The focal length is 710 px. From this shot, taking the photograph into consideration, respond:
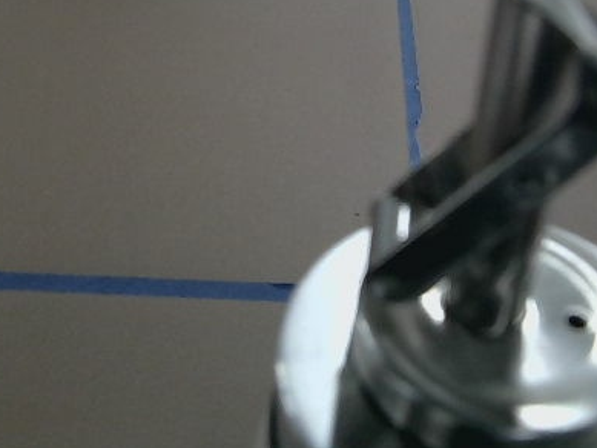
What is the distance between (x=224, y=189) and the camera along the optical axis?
35.9 centimetres

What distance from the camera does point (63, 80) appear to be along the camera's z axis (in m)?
0.431

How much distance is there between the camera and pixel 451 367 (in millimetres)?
144

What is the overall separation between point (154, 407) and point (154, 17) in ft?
1.020

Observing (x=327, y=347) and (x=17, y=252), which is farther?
(x=17, y=252)

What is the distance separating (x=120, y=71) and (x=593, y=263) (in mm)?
344

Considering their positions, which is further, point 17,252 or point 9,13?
point 9,13

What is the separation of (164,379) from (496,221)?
7.16 inches

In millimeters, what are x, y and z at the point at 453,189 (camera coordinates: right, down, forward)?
(30, -7, 138)

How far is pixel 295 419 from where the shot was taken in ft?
0.510

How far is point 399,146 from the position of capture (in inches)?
15.25

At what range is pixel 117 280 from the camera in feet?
1.031

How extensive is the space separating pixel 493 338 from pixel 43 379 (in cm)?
19.0

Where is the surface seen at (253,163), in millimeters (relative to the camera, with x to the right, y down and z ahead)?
(-23, -32, 375)

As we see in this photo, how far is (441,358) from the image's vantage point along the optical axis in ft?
0.476

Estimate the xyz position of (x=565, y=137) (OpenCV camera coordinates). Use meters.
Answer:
(0.045, -0.015, 0.117)

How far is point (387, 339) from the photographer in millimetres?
150

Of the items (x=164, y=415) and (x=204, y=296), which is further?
(x=204, y=296)

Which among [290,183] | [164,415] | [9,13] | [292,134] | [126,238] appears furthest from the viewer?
[9,13]

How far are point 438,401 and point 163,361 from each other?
163 millimetres

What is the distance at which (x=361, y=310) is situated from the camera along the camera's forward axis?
15.5 cm

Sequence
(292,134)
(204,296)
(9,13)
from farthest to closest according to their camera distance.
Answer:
(9,13) → (292,134) → (204,296)

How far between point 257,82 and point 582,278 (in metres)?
0.305
